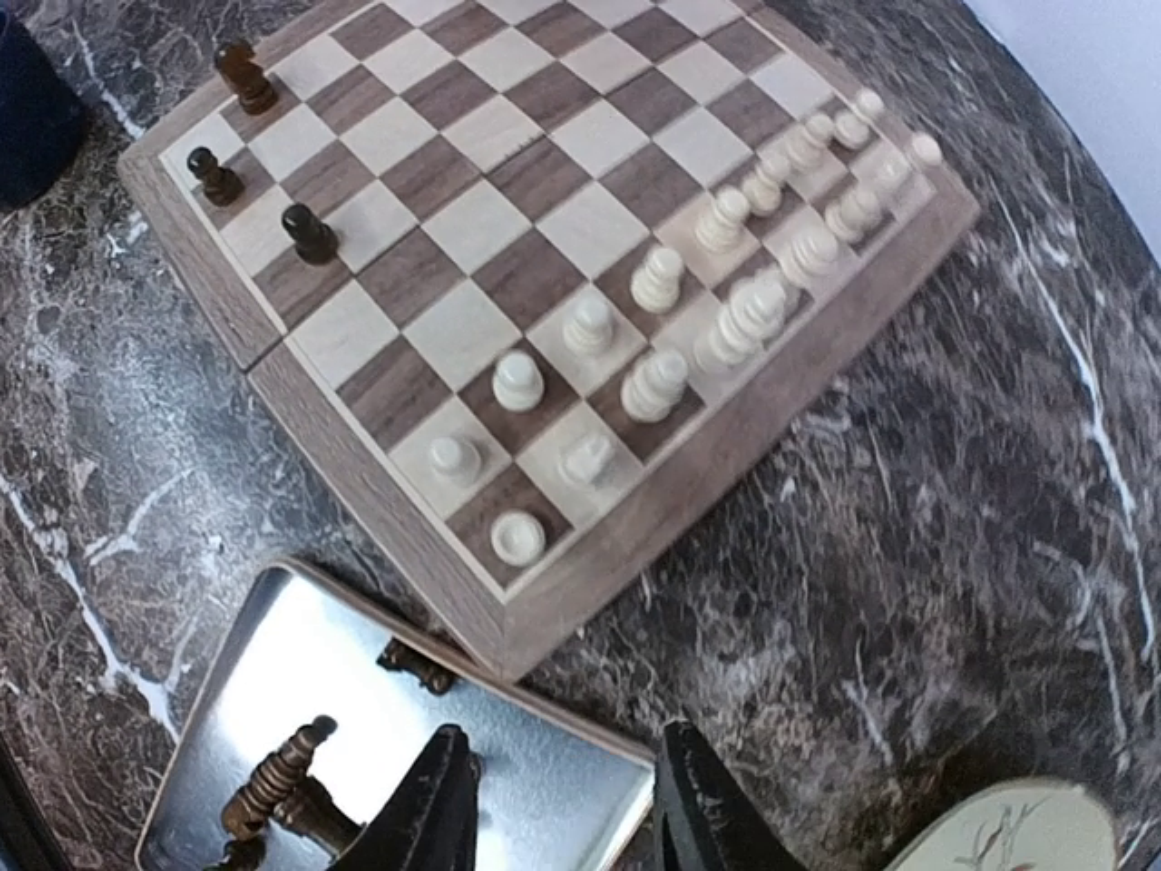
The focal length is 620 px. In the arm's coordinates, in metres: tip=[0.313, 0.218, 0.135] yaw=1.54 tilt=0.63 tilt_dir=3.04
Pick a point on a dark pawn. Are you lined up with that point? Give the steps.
Dark pawn: at (316, 244)
Where the gripper would land, going straight down: (549, 655)
Offset right in the picture ~ -0.082 m
Offset up in the picture ~ 0.137 m
Picture right, in the arm's axes = (cos(yaw), sin(yaw)) = (cos(1.54), sin(1.54)) = (0.031, 1.000)
Picture up, in the arm's axes = (-sin(yaw), cos(yaw)) = (-1.000, 0.031)
Move = offset right * picture right + offset up * picture up = -0.082 * (0.031, 1.000) + 0.137 * (-1.000, 0.031) = (-0.140, -0.078) m
Goal = tip + move = (0.313, 0.218) + (-0.140, -0.078) = (0.173, 0.140) m
Length of the move = sqrt((-0.140)**2 + (-0.078)**2) = 0.160 m
Lined up (within 0.02 m)? 0.160 >= 0.02, so no
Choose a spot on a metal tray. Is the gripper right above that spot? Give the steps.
Metal tray: at (566, 788)
Where the gripper would land, going straight down: (549, 655)
Offset right in the picture ~ 0.007 m
Offset up in the picture ~ -0.057 m
Picture right, in the arm's axes = (cos(yaw), sin(yaw)) = (cos(1.54), sin(1.54)) = (0.031, 1.000)
Picture up, in the arm's axes = (-sin(yaw), cos(yaw)) = (-1.000, 0.031)
Move = offset right * picture right + offset up * picture up = 0.007 * (0.031, 1.000) + (-0.057) * (-1.000, 0.031) = (0.057, 0.005) m
Goal = tip + move = (0.313, 0.218) + (0.057, 0.005) = (0.370, 0.223) m
Length of the move = sqrt(0.057**2 + 0.005**2) = 0.057 m
Lined up (within 0.02 m)? 0.057 >= 0.02, so no
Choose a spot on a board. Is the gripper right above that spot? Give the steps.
Board: at (497, 153)
Where the gripper would land, going straight down: (549, 655)
Offset right in the picture ~ -0.020 m
Offset up in the picture ~ 0.181 m
Picture right, in the arm's axes = (cos(yaw), sin(yaw)) = (cos(1.54), sin(1.54)) = (0.031, 1.000)
Picture up, in the arm's axes = (-sin(yaw), cos(yaw)) = (-1.000, 0.031)
Move = offset right * picture right + offset up * picture up = -0.020 * (0.031, 1.000) + 0.181 * (-1.000, 0.031) = (-0.182, -0.014) m
Goal = tip + move = (0.313, 0.218) + (-0.182, -0.014) = (0.131, 0.204) m
Length of the move = sqrt((-0.182)**2 + (-0.014)**2) = 0.183 m
Lined up (within 0.02 m)? 0.183 >= 0.02, so no
